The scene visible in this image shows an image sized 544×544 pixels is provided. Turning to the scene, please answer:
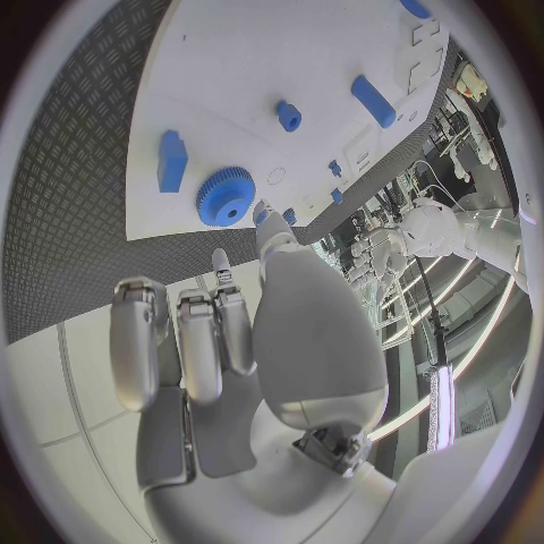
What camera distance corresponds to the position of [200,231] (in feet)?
0.621

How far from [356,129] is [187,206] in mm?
220

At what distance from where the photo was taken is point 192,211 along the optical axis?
0.143m

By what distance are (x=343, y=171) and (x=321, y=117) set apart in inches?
6.10

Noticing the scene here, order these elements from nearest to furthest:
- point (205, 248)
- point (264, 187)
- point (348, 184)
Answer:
point (264, 187) → point (205, 248) → point (348, 184)

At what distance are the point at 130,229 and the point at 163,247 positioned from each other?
0.063 metres

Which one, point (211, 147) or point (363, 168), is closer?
point (211, 147)

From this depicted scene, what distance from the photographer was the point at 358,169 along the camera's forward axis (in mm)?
238

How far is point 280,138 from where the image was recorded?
119 mm

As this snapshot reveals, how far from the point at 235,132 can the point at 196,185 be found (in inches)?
1.96

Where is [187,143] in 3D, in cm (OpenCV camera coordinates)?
(-5.3, -6.9, 8.0)

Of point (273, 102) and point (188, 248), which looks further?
point (188, 248)

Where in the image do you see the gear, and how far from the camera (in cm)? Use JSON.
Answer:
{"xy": [226, 196], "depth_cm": 12.8}

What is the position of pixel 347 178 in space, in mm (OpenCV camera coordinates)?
(166, -155, 268)

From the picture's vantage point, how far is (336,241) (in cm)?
182.6

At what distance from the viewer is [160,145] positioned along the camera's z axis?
0.070 metres

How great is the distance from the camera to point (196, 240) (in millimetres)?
203

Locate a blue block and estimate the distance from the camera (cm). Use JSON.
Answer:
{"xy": [171, 159], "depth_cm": 6.3}

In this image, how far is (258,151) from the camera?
0.400 ft
